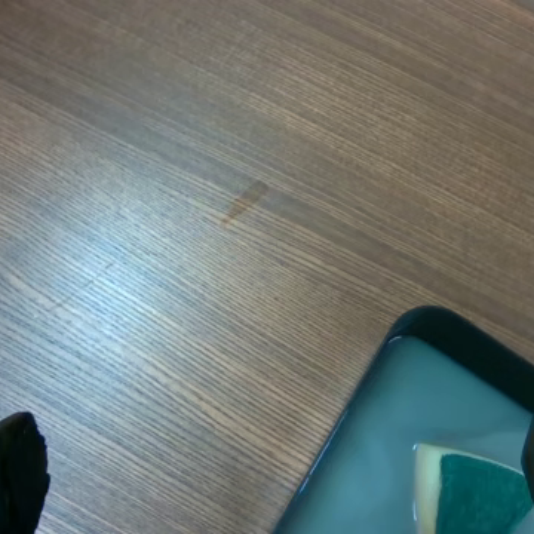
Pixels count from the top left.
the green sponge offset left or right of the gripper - right by 4in
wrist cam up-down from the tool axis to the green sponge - down by 5in
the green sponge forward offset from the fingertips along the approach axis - 3in
